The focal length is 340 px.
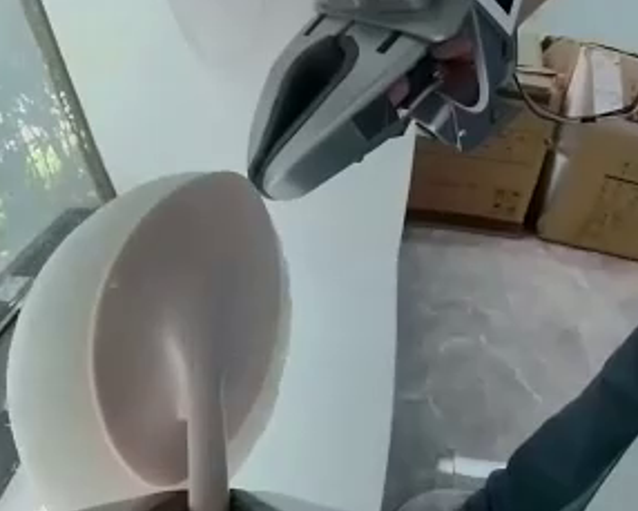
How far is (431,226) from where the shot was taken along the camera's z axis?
119.8 centimetres

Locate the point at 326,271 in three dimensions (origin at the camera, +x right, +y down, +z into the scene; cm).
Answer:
(0.9, 1.6, 36.7)

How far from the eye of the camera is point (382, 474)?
0.201 metres

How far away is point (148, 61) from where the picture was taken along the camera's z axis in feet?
1.017

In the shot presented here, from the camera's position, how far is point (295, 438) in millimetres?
220

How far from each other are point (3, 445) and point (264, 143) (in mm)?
288

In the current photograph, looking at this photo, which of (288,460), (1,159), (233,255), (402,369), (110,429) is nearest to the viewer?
(110,429)

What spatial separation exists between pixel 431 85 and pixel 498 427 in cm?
74.6

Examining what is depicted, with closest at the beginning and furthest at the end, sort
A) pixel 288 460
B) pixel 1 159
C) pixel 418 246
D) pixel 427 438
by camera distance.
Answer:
pixel 288 460 < pixel 1 159 < pixel 427 438 < pixel 418 246

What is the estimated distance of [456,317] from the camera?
91.3cm

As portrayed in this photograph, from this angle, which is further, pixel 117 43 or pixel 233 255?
pixel 117 43

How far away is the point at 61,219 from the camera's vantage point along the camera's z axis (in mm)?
375

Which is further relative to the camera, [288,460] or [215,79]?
[215,79]

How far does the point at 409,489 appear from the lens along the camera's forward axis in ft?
1.857

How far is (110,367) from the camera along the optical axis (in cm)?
8.4

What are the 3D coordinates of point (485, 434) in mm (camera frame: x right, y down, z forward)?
(376, 356, 664)

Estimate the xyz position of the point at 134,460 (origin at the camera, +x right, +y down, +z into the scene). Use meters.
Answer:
(-0.055, 0.064, 0.082)

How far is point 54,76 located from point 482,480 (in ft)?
3.137

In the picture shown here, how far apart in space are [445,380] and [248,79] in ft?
2.377

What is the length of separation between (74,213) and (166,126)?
18.5 cm

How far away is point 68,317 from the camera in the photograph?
0.274 ft

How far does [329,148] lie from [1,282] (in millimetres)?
391

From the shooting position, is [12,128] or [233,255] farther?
[12,128]
